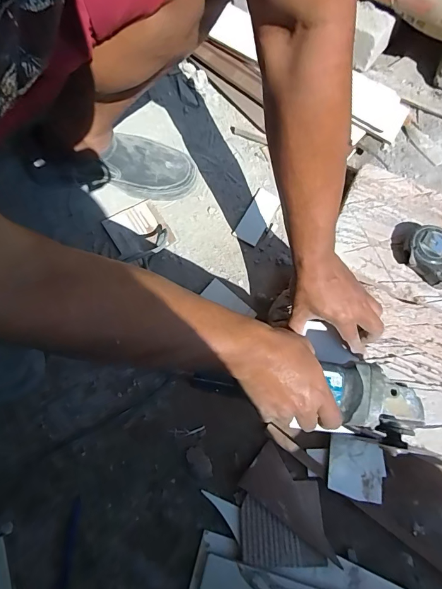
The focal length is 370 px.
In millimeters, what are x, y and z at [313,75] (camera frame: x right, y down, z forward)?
(75, -177, 302)

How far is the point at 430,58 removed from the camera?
2.492 ft

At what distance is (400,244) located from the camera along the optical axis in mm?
574

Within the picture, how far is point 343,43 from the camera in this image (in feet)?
0.938

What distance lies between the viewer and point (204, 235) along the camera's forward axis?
63.8 cm

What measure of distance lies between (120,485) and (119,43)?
53.0 cm

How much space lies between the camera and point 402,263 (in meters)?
0.561

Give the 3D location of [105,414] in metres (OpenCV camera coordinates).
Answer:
(-0.169, 0.176, 0.547)

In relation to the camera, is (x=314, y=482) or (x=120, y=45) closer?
(x=120, y=45)

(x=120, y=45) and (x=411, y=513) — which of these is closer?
(x=120, y=45)

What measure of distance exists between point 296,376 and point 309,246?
0.147 meters

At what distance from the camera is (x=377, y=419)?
407mm

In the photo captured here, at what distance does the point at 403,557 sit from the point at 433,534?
0.053 metres

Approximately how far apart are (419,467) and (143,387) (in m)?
0.414

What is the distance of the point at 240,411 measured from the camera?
0.552 m

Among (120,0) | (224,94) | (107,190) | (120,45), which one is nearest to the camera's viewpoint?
(120,0)

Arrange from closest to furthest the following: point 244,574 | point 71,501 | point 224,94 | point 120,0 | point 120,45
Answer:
point 120,0 < point 120,45 < point 244,574 < point 71,501 < point 224,94

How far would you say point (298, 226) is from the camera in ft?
1.352

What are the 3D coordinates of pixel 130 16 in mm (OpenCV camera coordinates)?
(-74, -228, 305)

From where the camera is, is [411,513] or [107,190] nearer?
[411,513]

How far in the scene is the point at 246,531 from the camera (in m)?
0.494

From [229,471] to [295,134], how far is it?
0.444 metres

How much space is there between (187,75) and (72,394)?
61.9cm
